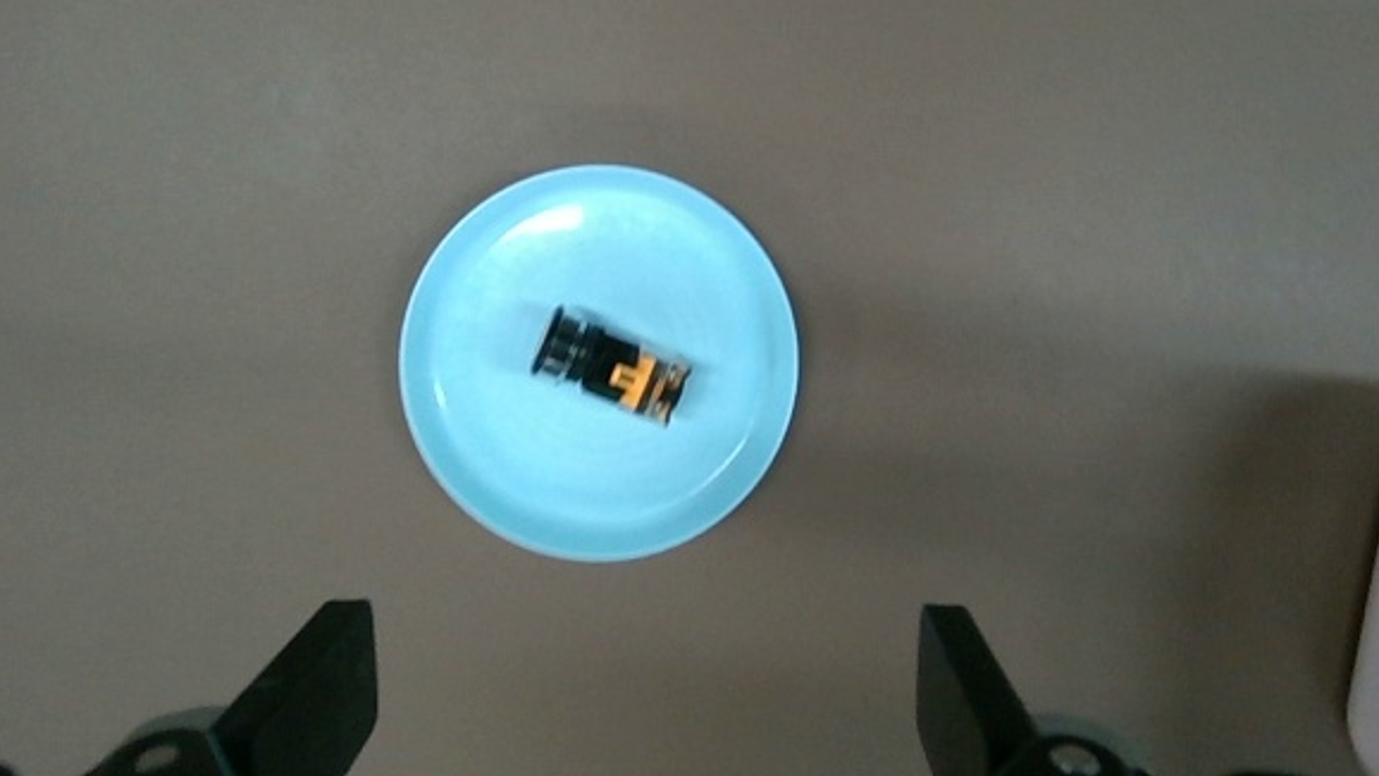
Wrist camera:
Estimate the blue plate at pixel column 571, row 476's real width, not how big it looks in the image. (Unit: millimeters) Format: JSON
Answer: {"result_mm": 187}
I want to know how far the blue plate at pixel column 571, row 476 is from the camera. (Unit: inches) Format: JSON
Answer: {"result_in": 17.8}
